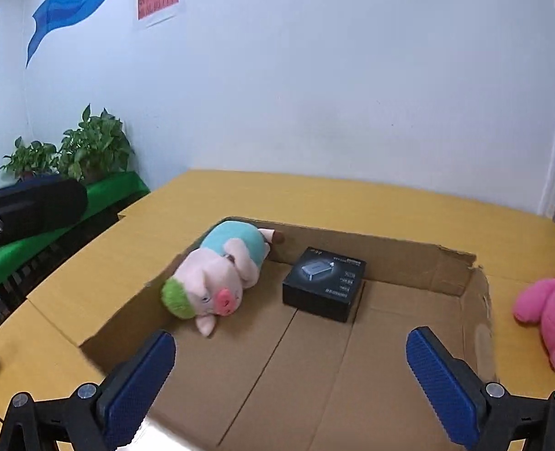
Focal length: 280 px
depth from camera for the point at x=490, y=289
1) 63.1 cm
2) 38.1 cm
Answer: 2
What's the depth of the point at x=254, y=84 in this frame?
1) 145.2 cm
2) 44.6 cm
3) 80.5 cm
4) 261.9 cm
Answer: 3
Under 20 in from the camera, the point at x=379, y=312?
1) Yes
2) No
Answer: 1
